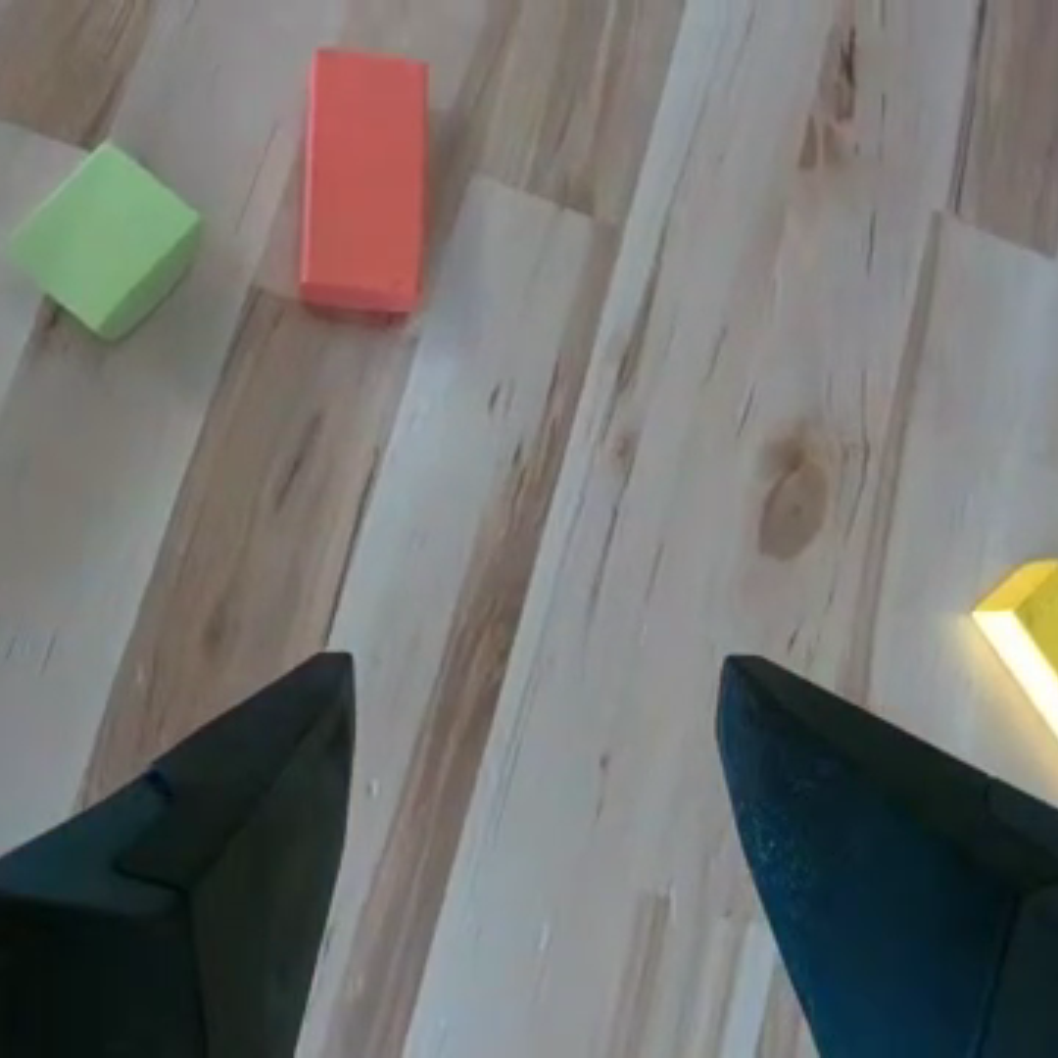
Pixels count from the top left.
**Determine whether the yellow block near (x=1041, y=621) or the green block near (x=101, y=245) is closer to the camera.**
green block

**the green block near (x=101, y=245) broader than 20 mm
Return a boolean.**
true

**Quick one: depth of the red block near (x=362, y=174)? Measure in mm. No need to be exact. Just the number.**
232

